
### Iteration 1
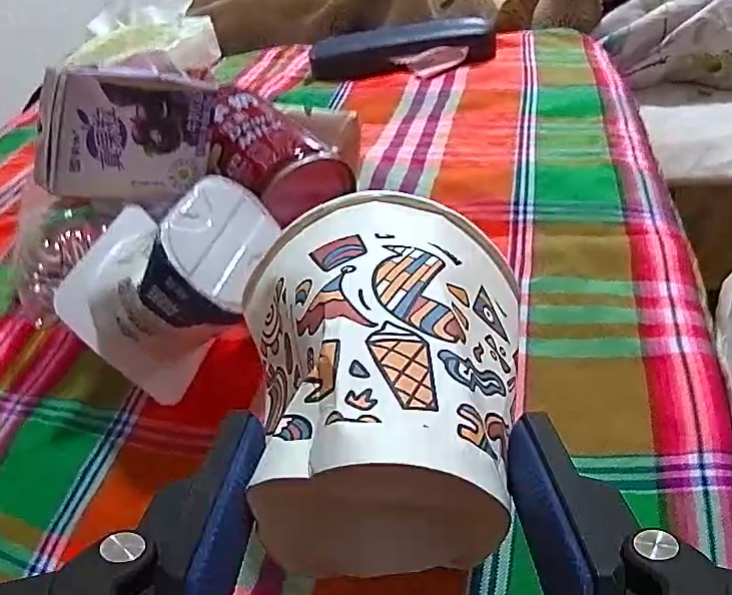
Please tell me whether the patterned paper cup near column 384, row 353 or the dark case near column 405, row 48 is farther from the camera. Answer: The dark case.
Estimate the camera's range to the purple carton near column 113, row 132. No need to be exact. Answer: Around 22 cm.
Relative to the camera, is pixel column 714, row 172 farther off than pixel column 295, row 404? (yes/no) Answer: Yes.

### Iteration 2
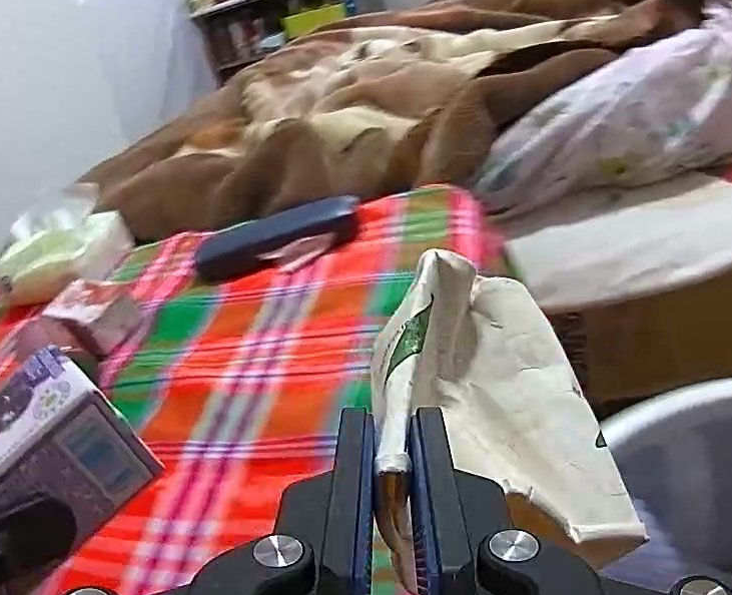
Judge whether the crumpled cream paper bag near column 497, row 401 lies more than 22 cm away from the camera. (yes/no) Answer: No.
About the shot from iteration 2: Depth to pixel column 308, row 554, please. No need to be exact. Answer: Around 8 cm.
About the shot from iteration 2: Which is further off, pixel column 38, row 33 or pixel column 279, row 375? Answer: Pixel column 38, row 33.
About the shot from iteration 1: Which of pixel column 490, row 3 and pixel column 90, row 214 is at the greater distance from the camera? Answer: Pixel column 490, row 3.
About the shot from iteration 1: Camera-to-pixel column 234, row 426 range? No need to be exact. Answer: Around 11 cm.
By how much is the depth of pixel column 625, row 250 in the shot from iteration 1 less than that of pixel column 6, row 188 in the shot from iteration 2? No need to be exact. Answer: 120 cm.
